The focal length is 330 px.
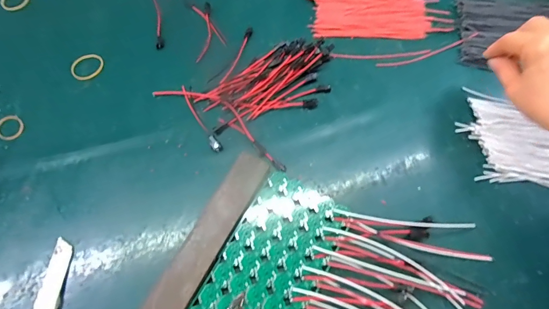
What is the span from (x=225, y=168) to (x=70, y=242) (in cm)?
17.5

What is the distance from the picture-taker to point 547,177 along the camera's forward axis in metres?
0.37

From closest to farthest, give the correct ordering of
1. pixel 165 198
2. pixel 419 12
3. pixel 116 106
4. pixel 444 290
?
pixel 444 290 → pixel 165 198 → pixel 116 106 → pixel 419 12

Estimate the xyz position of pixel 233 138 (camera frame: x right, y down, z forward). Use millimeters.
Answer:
(-48, -18, 389)

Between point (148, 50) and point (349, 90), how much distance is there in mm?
266

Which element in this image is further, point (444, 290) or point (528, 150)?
point (528, 150)

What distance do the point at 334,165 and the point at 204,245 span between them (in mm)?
166

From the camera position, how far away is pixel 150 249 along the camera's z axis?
0.34 meters

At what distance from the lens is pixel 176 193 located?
36.1 cm

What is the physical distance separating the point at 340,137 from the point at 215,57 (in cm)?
19.2

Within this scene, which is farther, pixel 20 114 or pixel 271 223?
pixel 20 114

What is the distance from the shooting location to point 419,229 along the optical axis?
33.8 centimetres

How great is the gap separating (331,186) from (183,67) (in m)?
0.24

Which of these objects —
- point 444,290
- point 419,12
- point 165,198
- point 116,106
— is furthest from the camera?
point 419,12

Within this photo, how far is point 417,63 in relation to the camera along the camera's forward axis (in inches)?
17.52

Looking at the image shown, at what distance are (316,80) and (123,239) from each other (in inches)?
11.30

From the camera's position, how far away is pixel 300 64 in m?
0.42

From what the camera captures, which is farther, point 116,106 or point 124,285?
point 116,106

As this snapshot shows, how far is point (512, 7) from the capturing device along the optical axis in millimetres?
461

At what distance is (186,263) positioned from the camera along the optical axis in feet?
1.04

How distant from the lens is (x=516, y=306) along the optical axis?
1.050 feet

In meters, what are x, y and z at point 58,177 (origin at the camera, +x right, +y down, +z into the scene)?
(-0.235, 0.025, 0.356)

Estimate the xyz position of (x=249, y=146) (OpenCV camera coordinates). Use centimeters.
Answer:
(-2.9, -0.9, 38.4)
